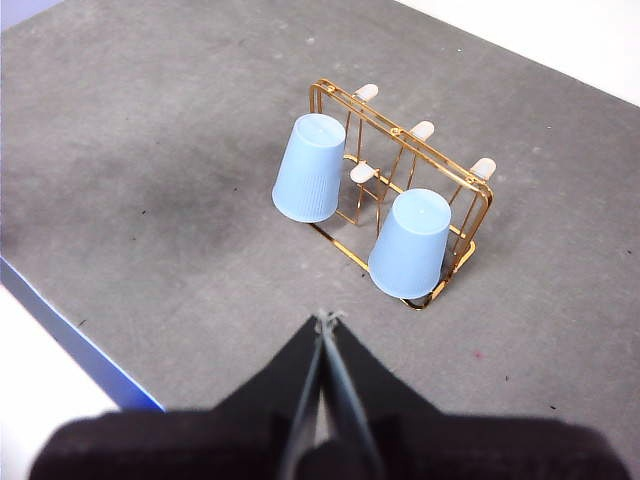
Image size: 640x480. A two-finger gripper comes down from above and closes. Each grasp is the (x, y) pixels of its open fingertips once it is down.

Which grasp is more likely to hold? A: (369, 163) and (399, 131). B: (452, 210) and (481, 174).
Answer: A

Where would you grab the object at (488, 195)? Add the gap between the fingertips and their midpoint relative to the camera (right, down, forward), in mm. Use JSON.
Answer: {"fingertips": [[396, 179], [442, 146]], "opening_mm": 69, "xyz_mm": [96, -79, 469]}

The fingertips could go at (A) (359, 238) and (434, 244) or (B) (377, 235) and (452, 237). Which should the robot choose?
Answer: B

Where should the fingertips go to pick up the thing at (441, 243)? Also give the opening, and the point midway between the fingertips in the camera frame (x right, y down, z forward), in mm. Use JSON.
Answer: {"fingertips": [[373, 223], [455, 251]], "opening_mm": 83, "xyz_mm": [85, -2, 444]}

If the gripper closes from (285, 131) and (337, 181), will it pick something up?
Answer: Yes

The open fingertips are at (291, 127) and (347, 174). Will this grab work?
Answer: Yes

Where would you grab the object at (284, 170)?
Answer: [[280, 159], [351, 145]]

